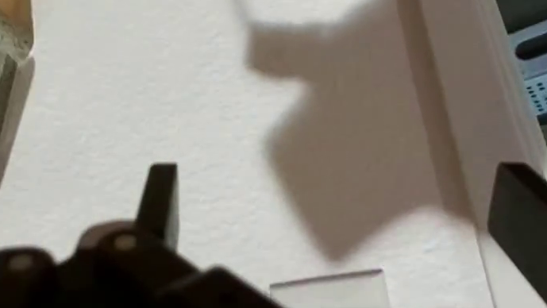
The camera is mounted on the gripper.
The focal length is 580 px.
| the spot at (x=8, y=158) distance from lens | 19.0 in |
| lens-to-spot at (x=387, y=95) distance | 15.4 in |
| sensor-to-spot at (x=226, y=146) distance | 16.4 in |
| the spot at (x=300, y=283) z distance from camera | 13.8 in |
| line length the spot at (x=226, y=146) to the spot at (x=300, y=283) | 4.5 in |
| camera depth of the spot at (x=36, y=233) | 17.3 in |
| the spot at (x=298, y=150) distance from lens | 15.5 in |
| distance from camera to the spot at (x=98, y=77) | 19.3 in |
